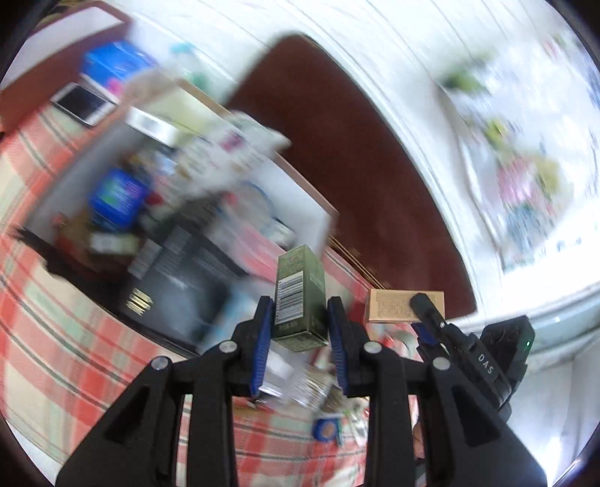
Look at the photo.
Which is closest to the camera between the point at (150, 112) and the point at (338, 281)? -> The point at (150, 112).
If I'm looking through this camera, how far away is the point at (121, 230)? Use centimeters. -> Approx. 19.4cm.
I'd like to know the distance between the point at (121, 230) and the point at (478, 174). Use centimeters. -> Approx. 49.6cm.
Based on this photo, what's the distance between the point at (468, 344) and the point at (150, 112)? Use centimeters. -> Approx. 41.0cm.
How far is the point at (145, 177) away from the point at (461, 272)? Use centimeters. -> Approx. 64.0cm.
